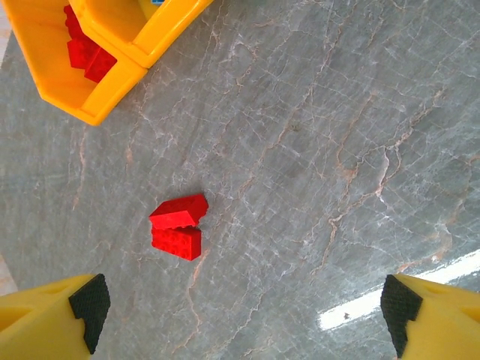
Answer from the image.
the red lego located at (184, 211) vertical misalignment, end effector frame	10cm down
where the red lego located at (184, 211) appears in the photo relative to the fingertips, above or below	above
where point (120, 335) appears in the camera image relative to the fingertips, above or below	below
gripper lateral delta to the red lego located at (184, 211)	6cm to the left
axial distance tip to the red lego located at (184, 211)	20cm
